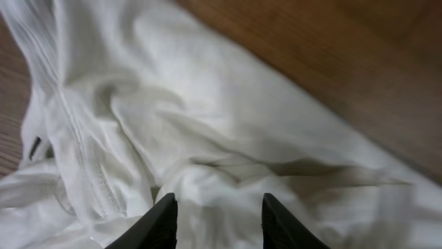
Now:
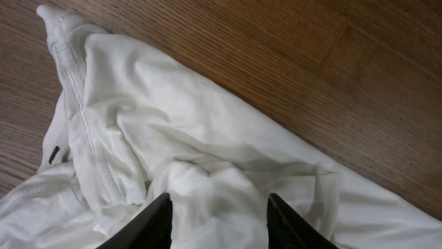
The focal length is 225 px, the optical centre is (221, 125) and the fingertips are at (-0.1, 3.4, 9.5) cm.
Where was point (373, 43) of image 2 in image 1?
out of view
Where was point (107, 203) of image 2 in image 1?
[101, 217]
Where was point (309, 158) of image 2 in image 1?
[370, 161]
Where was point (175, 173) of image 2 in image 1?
[191, 180]
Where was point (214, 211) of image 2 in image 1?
[242, 232]
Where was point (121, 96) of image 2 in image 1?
[116, 72]
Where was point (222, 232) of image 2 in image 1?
out of view
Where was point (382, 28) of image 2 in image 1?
out of view
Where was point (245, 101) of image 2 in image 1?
[293, 82]
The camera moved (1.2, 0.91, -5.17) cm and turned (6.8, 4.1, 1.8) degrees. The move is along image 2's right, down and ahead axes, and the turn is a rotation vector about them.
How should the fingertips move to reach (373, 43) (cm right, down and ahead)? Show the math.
Same point in image 1: out of view, so can't triangulate
Depth by eye ≈ 19.7 cm
Right of the camera ≈ 13.5 cm
Down from the camera ≈ -7.2 cm
From the fingertips = (right, down, depth) − fingertips = (13.5, -7.2, 19.7) − (-0.1, 3.4, 9.5) = (13.6, -10.6, 10.2) cm
If I closed now, would that point be between the fingertips? no
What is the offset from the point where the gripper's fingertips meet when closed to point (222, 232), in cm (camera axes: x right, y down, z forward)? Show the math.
Same point in image 1: out of view, so can't triangulate
Depth by eye ≈ 18.8 cm
Right of the camera = (x − centre x) × depth / focal length = (222 − 221) × 18.8 / 225 = 0.1 cm
Down from the camera = (y − centre y) × depth / focal length = (232 − 125) × 18.8 / 225 = 8.9 cm
From the fingertips = (right, down, depth) − fingertips = (0.1, 8.9, 18.8) − (-0.1, 3.4, 9.5) = (0.2, 5.5, 9.3) cm
If I closed now, would that point be between the fingertips? no
